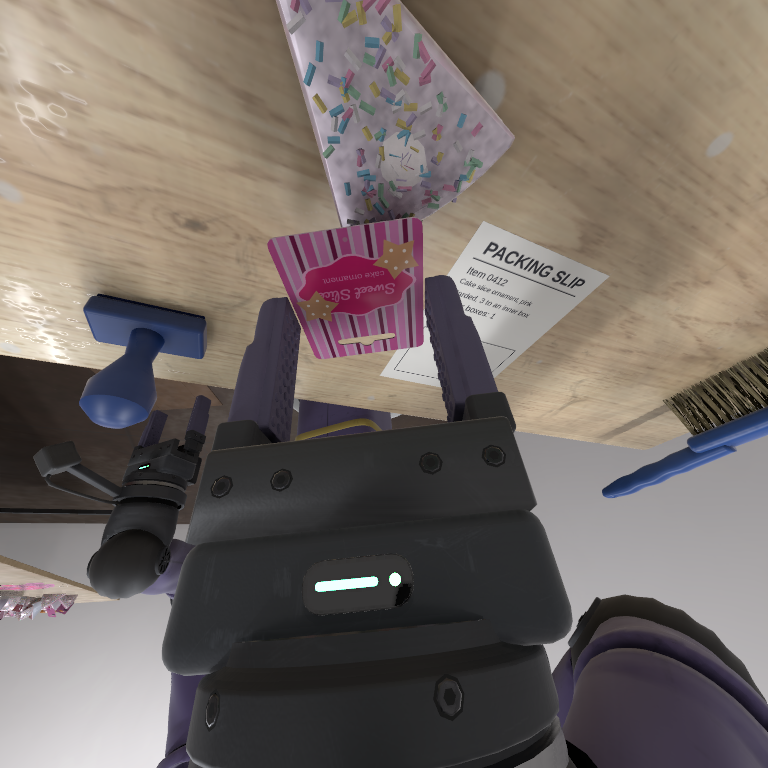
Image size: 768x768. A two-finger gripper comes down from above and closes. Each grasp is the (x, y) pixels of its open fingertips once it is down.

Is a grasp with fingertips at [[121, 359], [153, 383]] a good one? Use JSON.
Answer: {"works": false, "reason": "too_narrow"}

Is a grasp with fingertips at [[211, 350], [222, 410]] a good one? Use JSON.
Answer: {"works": false, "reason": "misses"}

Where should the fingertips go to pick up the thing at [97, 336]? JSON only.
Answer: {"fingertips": [[63, 368], [194, 381]]}

